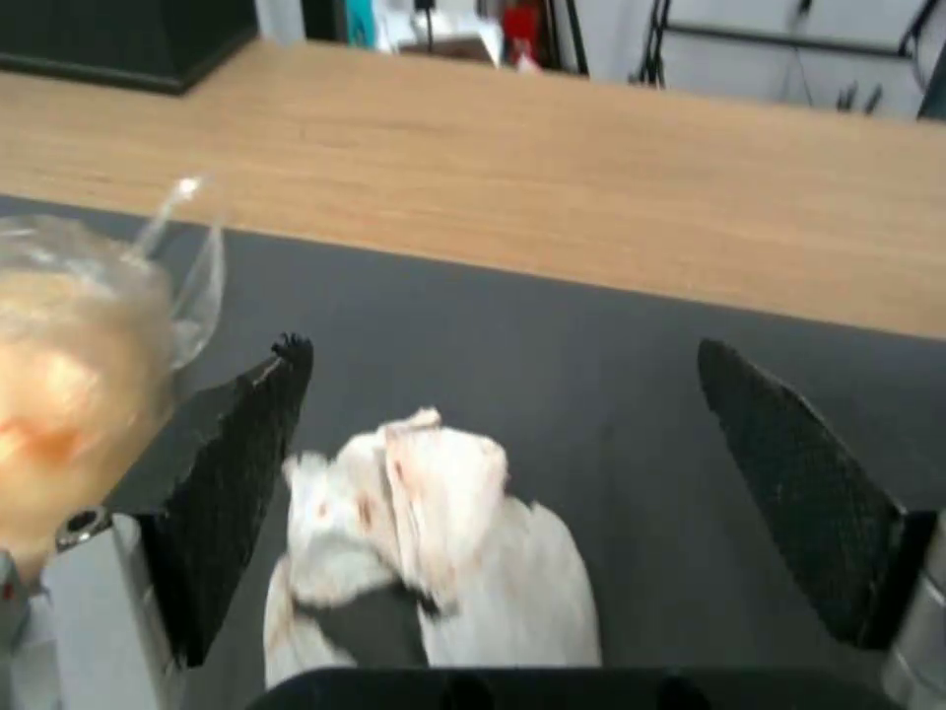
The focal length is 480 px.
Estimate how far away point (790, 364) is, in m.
0.21
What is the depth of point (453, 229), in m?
0.26
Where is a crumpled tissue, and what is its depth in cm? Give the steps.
Pixel: (435, 532)
Edges: (285, 552), (570, 533)
Span in the image = √((570 - 285)² + (552 - 533)²) = 286 px
Real span ≈ 7.9 cm
Depth = focal length · real span / span in the image = 480 · 7.9 / 286 = 13.3 cm
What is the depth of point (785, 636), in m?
0.14
